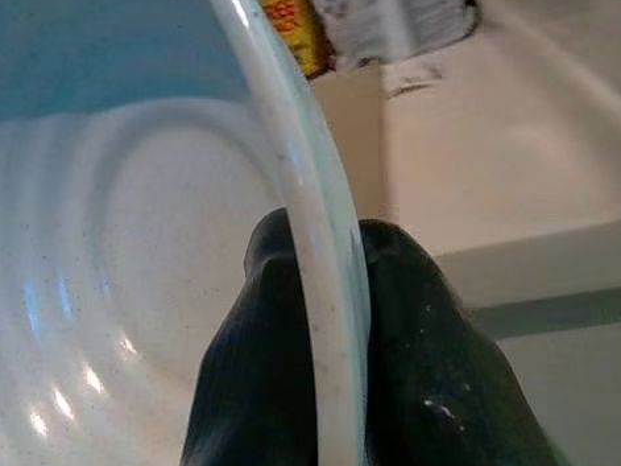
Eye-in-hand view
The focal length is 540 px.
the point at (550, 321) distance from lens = 23 cm
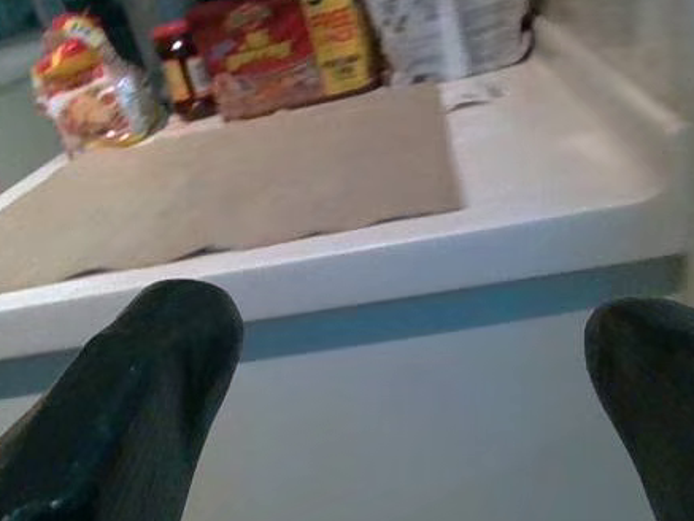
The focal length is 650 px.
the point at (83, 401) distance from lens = 7 cm
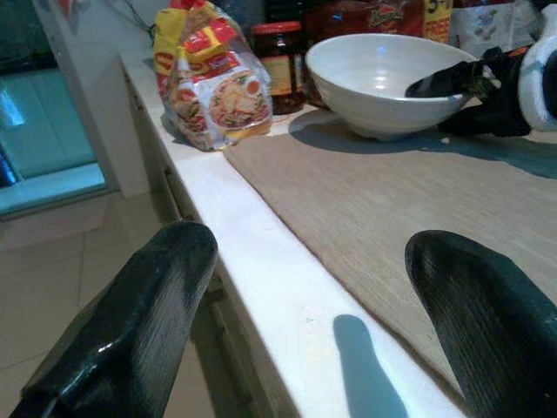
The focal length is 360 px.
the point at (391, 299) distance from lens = 17 cm
